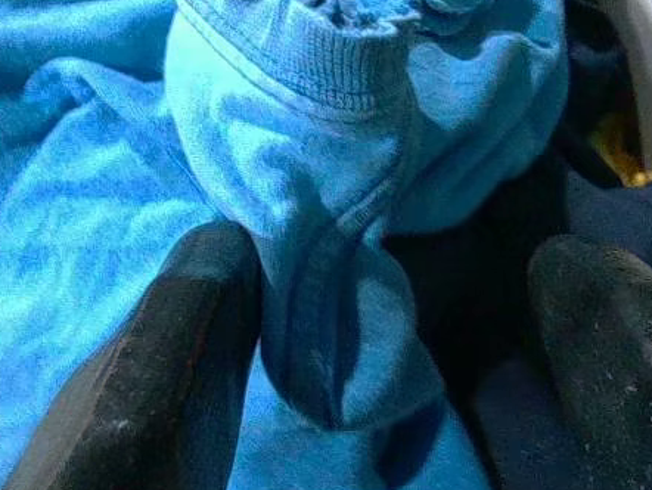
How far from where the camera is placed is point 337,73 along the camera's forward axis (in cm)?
8.4

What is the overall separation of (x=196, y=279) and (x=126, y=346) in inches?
0.54

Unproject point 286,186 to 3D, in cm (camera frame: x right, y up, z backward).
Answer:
(-0.6, 0.8, -8.6)

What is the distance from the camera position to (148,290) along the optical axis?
0.247 ft

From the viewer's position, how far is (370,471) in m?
0.127

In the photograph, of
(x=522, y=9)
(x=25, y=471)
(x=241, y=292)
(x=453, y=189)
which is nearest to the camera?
(x=25, y=471)

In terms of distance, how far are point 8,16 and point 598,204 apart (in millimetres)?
158

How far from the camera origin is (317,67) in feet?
0.275

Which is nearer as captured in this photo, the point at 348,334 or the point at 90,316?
the point at 348,334

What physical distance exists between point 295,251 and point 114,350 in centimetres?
3.0

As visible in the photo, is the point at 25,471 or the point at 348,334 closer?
the point at 25,471

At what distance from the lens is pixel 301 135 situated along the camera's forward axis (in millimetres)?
87

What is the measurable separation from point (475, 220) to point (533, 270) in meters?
0.067

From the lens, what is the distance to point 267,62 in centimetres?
8.8

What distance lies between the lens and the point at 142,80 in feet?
0.481

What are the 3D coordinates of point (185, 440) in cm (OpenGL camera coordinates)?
(-1.5, -2.0, -6.3)

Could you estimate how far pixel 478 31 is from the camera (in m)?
0.163

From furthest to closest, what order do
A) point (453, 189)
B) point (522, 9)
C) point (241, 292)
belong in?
1. point (522, 9)
2. point (453, 189)
3. point (241, 292)

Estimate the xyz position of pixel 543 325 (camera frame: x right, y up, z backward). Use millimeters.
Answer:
(35, -13, -93)

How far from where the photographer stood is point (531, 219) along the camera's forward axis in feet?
0.530

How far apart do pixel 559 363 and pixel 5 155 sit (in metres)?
0.143

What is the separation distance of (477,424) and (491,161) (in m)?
0.068

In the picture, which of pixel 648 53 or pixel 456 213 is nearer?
pixel 456 213
